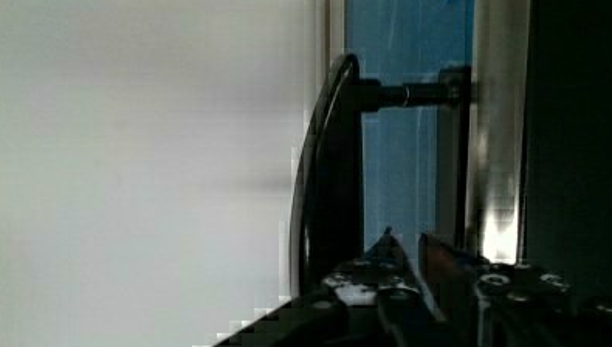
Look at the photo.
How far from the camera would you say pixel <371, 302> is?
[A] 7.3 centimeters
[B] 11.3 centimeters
[B]
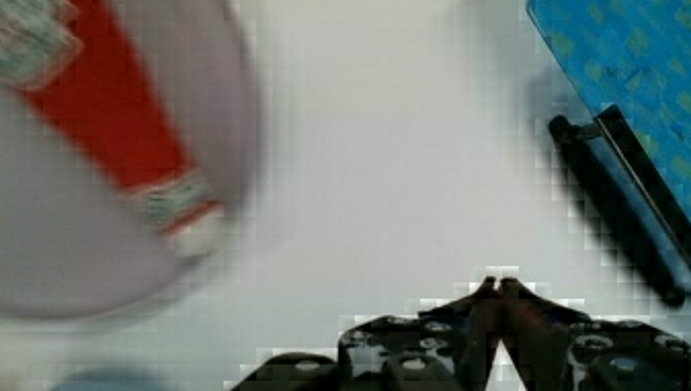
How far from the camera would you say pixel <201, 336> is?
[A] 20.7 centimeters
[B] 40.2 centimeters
[B]
